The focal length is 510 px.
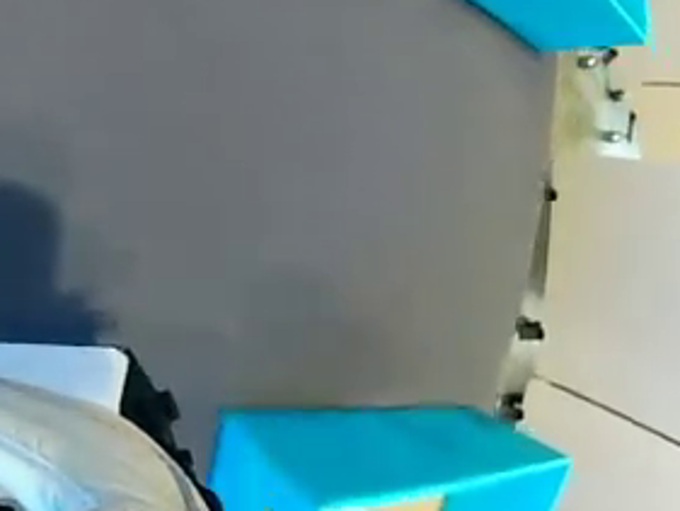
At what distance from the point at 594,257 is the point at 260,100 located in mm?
1592

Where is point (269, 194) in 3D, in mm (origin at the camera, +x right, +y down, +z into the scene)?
(-49, -44, 361)

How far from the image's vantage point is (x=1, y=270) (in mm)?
262

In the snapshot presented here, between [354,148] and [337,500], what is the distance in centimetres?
25.7

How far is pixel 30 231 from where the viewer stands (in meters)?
0.270

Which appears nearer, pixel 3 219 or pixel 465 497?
pixel 3 219

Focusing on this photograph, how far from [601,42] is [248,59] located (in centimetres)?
36.2

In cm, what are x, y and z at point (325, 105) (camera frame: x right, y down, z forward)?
(-0.7, -11.4, 37.7)

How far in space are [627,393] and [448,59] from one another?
1461 mm

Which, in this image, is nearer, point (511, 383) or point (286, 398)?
point (286, 398)

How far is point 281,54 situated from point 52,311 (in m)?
0.240

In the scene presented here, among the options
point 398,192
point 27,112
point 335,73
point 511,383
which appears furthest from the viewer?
point 511,383

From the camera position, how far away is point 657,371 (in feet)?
4.525

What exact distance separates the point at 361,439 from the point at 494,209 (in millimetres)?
270

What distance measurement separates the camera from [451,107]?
452 millimetres

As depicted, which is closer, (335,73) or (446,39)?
(335,73)

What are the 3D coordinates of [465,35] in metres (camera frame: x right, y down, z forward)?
(0.130, -0.213, 0.454)

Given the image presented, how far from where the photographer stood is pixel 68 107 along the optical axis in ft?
0.899

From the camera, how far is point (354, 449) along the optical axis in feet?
1.130

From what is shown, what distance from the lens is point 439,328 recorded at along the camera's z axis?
0.483 m

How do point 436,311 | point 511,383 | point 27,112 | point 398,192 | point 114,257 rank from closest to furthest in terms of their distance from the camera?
1. point 27,112
2. point 114,257
3. point 398,192
4. point 436,311
5. point 511,383

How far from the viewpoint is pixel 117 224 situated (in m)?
0.302

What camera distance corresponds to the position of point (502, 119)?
496 mm
